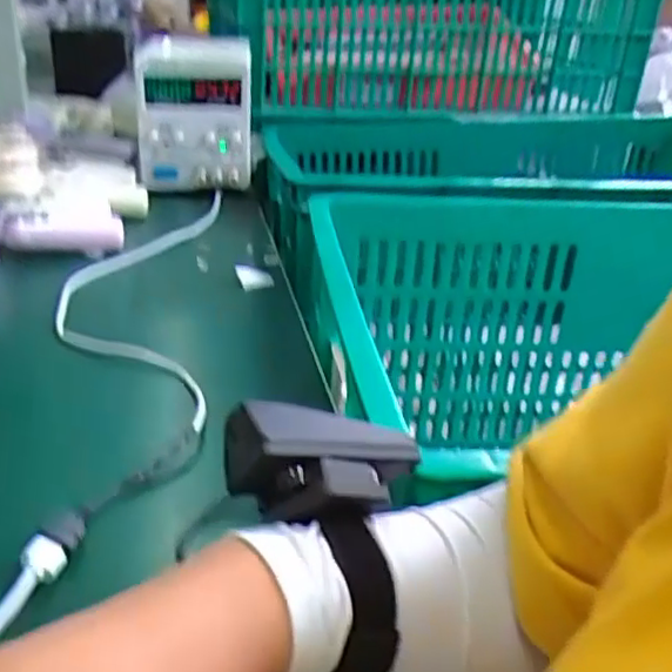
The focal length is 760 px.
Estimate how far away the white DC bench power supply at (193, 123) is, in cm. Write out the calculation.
Edges: (190, 36), (190, 192)
Actual span ≈ 19.2 cm
Span in pixels = 192 - 36 = 156 px
Depth = focal length · actual span / span in pixels = 760 · 19.2 / 156 = 93.5 cm
